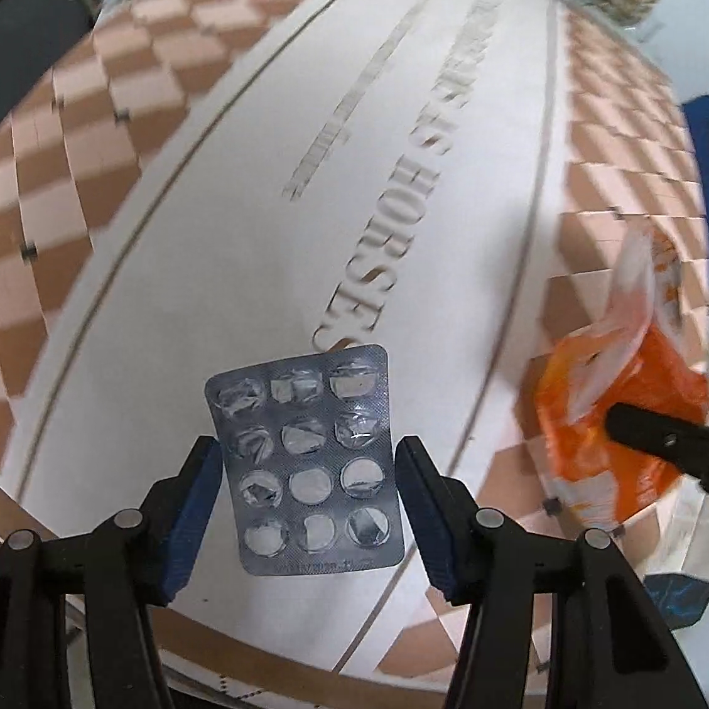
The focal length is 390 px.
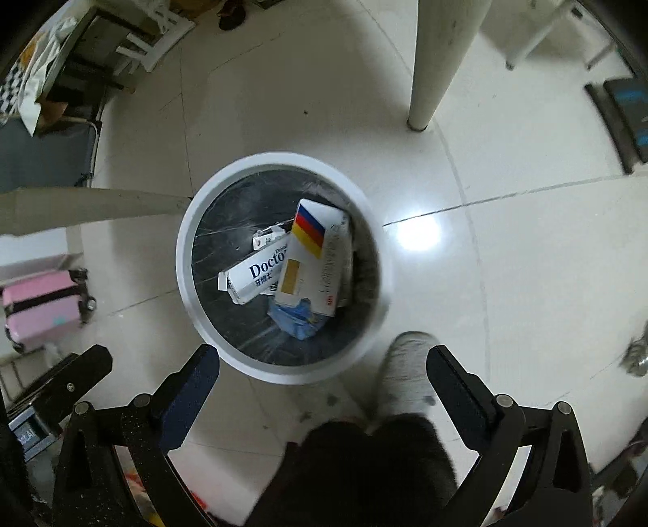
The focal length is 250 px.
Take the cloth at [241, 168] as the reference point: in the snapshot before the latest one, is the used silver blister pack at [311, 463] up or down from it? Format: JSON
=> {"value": "down"}
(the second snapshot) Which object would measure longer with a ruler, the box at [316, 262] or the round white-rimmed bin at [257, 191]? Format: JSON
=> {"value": "round white-rimmed bin"}
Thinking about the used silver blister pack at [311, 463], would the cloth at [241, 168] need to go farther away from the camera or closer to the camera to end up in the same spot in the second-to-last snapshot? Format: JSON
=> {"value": "closer"}
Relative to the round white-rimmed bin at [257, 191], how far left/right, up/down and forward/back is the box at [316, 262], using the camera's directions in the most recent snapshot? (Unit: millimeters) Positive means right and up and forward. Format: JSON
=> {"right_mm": 69, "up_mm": -84, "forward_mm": 10}
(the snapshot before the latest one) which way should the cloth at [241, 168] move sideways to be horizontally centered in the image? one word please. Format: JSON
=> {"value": "right"}
